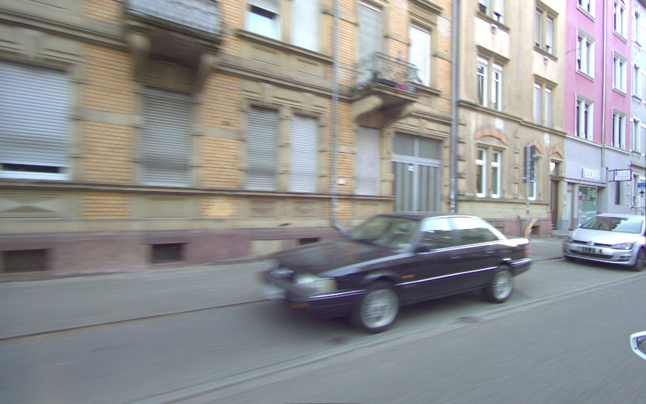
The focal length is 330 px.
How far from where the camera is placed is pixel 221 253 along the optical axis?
753 cm

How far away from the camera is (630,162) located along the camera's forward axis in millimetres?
22183

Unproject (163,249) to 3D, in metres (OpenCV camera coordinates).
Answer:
(-3.47, 0.92, 7.08)

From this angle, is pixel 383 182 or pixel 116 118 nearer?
pixel 116 118

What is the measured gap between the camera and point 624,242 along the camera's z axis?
29.4 ft

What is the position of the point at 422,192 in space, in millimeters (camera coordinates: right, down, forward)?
(3446, -406, 11755)

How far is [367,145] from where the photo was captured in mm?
10297

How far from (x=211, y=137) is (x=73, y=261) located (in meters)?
3.48

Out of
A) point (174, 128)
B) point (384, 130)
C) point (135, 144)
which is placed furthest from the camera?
point (384, 130)

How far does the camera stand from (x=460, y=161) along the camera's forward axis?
1236 centimetres

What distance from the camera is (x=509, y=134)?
14.1m

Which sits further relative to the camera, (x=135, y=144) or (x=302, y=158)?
(x=302, y=158)

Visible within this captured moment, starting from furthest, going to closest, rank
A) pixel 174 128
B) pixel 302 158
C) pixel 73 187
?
pixel 302 158 → pixel 174 128 → pixel 73 187

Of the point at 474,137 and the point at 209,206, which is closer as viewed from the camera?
the point at 209,206

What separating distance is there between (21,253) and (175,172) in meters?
2.94

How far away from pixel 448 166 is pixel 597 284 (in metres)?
6.02

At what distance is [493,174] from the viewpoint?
14.1m

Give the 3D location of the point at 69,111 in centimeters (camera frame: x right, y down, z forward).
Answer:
(-474, -165, 612)

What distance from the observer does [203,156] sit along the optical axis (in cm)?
744

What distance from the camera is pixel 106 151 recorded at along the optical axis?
21.3 ft

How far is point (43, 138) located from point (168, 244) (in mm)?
2883

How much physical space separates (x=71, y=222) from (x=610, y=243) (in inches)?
502

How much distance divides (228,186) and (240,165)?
0.57 m
